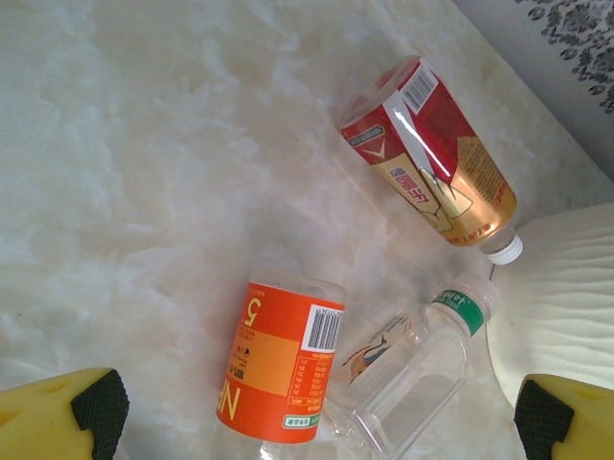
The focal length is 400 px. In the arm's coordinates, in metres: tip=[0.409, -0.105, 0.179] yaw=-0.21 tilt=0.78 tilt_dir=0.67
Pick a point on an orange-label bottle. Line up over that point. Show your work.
Orange-label bottle: at (283, 373)
Spot straight below the gripper: (167, 331)
Error right in the picture ≈ 0.046 m
Error up in the picture ≈ -0.018 m
Picture right, in the arm's axes = (cos(yaw), sin(yaw)) = (cos(-0.21), sin(-0.21)) = (0.978, -0.208)
Picture up, in the arm's axes = (-sin(yaw), cos(yaw)) = (0.208, 0.978)
Move = error right * picture right + error up * picture up = 0.046 * (0.978, -0.208) + (-0.018) * (0.208, 0.978) = (0.041, -0.027) m
Goal = tip + move = (0.409, -0.105) + (0.041, -0.027) = (0.450, -0.132) m
Distance to move = sqrt(0.041^2 + (-0.027)^2) = 0.049 m
Lined up already (within 0.02 m)? 0.049 >= 0.02, so no
